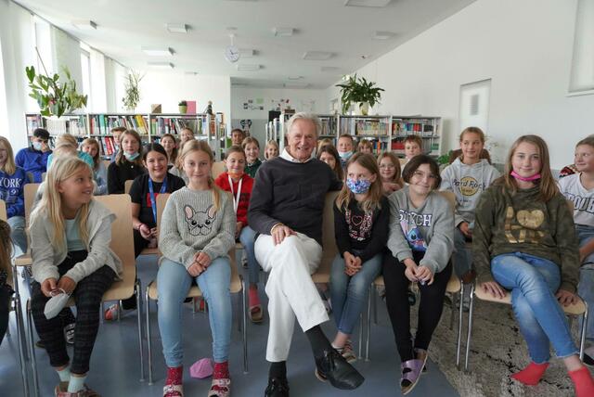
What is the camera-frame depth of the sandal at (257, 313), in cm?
248.8
